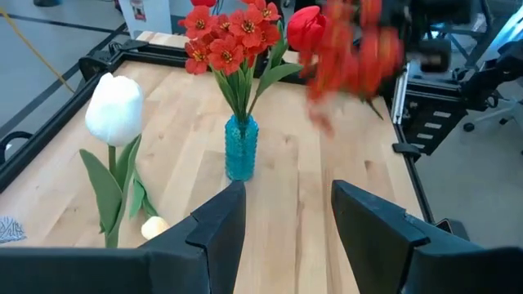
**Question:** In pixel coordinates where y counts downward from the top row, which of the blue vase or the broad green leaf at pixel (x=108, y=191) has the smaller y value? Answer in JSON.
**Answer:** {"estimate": "the blue vase"}

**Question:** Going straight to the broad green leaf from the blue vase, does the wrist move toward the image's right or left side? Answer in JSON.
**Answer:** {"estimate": "left"}

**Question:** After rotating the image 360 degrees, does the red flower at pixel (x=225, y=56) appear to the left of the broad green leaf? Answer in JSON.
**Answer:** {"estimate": "no"}

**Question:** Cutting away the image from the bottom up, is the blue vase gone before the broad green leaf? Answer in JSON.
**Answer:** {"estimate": "no"}

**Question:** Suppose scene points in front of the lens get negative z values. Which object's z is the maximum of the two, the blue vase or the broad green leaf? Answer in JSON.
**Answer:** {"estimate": "the broad green leaf"}

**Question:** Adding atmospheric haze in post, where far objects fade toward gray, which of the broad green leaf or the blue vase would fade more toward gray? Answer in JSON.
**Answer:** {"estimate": "the blue vase"}

